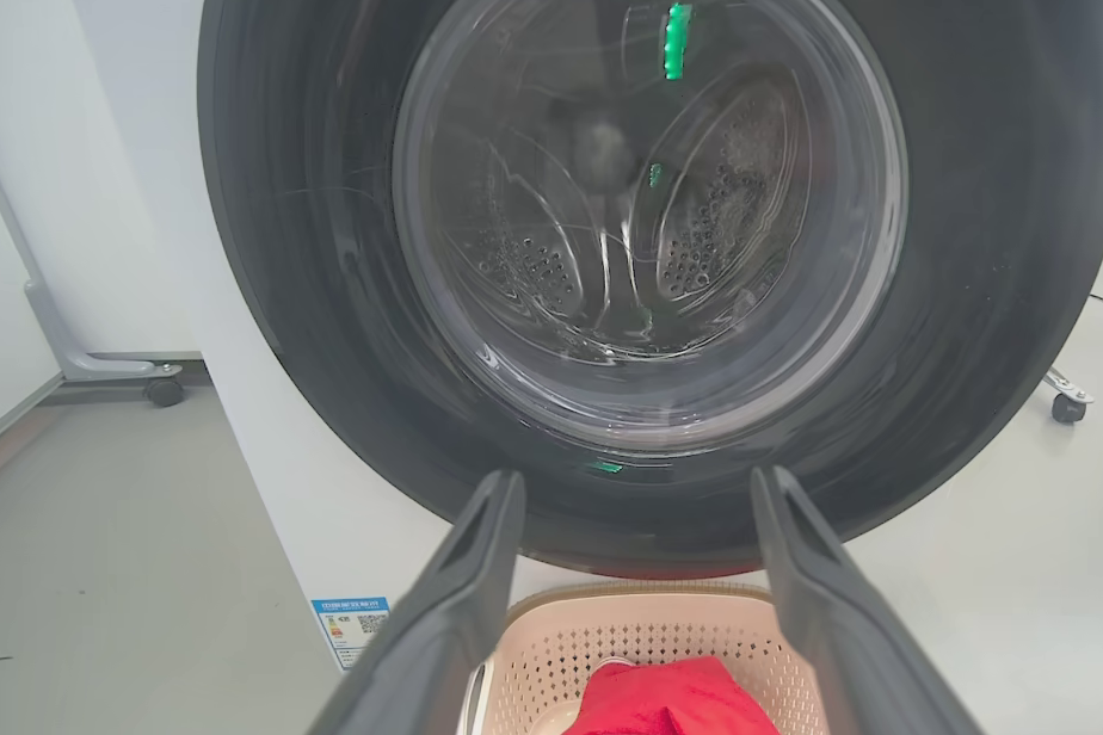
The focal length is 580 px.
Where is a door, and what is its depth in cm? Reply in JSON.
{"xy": [998, 202], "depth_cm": 29.8}
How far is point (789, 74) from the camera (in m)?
0.325
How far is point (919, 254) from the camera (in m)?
0.335
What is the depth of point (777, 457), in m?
0.379
